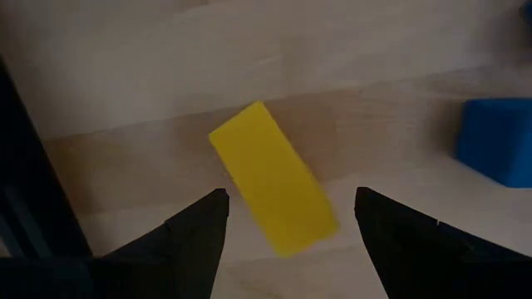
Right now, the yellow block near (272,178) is 0.5 in from the gripper tips.
